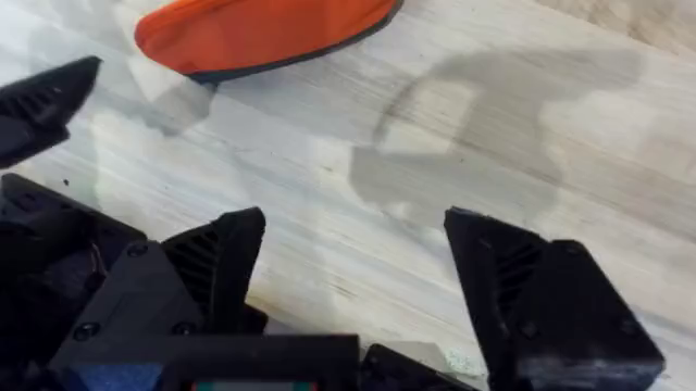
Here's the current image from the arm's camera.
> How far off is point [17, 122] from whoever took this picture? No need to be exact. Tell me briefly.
That's 25 centimeters.
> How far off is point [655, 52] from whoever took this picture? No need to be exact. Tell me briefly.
That's 33 centimeters.
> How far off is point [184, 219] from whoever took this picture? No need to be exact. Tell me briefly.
That's 47 centimeters.
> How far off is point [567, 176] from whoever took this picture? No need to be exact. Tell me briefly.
That's 37 centimeters.
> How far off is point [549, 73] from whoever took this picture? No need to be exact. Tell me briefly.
That's 35 centimeters.
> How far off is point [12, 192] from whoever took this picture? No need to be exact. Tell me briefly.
That's 50 centimeters.
